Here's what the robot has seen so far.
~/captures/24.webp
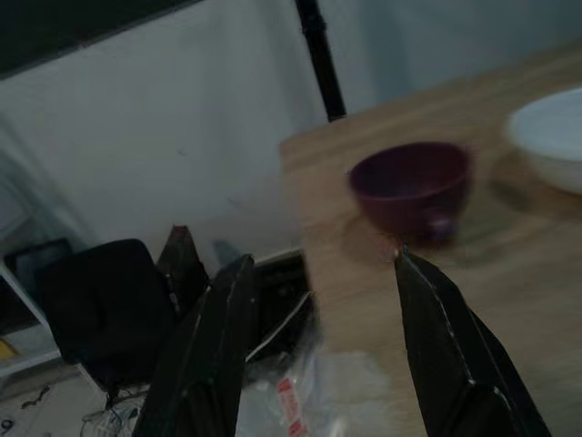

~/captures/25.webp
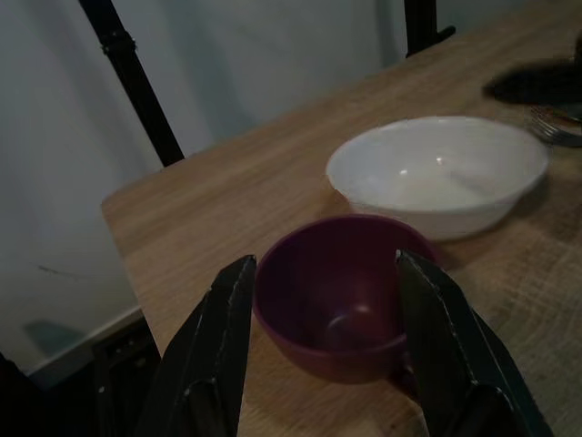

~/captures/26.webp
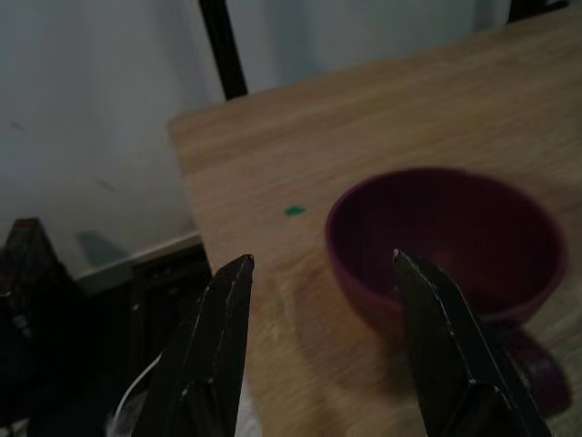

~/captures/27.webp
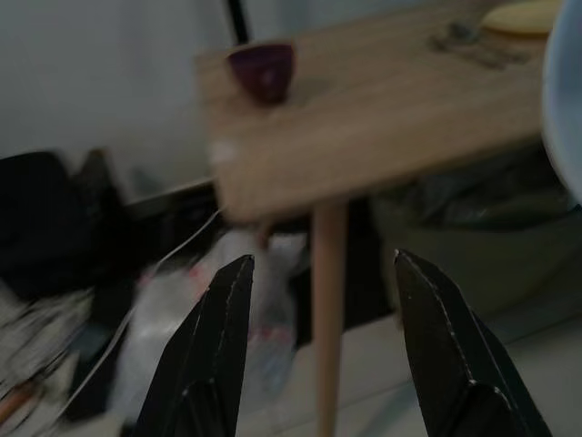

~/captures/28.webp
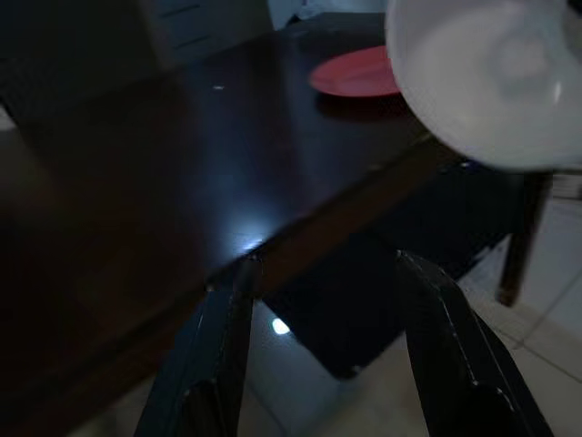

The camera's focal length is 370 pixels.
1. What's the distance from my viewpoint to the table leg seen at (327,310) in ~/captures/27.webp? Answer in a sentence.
The camera depth at the table leg seen at (327,310) in ~/captures/27.webp is 0.534 metres.
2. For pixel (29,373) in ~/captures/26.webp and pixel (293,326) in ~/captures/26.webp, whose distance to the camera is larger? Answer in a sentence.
Looking at pixel (29,373) in ~/captures/26.webp and pixel (293,326) in ~/captures/26.webp, the one further back is pixel (29,373) in ~/captures/26.webp.
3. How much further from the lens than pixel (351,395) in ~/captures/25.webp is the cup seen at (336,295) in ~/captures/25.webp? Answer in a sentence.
From the viewpoint, the cup seen at (336,295) in ~/captures/25.webp is farther than pixel (351,395) in ~/captures/25.webp by approximately 0.033 metres.
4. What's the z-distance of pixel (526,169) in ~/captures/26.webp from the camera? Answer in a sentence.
The distance from the camera to pixel (526,169) in ~/captures/26.webp is 0.299 metres.
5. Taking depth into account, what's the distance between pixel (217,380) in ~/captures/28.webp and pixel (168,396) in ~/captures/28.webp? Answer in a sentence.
Pixel (217,380) in ~/captures/28.webp and pixel (168,396) in ~/captures/28.webp sit about 0.009 metres from each other.
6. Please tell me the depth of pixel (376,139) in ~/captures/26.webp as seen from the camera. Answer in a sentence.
The z-distance from the camera to pixel (376,139) in ~/captures/26.webp is 0.368 metres.
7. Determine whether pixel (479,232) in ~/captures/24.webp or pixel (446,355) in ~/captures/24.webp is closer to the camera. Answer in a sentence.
Looking at pixel (479,232) in ~/captures/24.webp and pixel (446,355) in ~/captures/24.webp, what sits nearer the lens is pixel (446,355) in ~/captures/24.webp.
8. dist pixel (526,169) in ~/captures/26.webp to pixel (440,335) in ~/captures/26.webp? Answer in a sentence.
Measured point to point, pixel (526,169) in ~/captures/26.webp and pixel (440,335) in ~/captures/26.webp are 0.276 metres apart.
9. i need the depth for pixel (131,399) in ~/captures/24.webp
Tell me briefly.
The camera depth at pixel (131,399) in ~/captures/24.webp is 1.148 metres.
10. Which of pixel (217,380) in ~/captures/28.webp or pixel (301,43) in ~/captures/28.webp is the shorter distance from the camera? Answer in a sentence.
Of pixel (301,43) in ~/captures/28.webp and pixel (217,380) in ~/captures/28.webp, the one nearer the lens is pixel (217,380) in ~/captures/28.webp.
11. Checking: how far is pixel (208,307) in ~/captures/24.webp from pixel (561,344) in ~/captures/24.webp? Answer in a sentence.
The vector from pixel (208,307) in ~/captures/24.webp to pixel (561,344) in ~/captures/24.webp has a length of 0.199 metres.
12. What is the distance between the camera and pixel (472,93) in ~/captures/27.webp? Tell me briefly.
From the lens, pixel (472,93) in ~/captures/27.webp is about 0.434 metres away.
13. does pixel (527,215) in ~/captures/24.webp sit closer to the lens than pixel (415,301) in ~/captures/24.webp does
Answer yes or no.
no
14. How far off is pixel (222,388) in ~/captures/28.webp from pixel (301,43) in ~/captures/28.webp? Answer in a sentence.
The Euclidean distance from pixel (301,43) in ~/captures/28.webp to pixel (222,388) in ~/captures/28.webp measures 0.867 metres.
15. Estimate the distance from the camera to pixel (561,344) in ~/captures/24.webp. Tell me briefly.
Pixel (561,344) in ~/captures/24.webp lies at roughly 0.193 metres from the camera.
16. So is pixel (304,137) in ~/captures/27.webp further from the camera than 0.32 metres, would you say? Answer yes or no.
yes
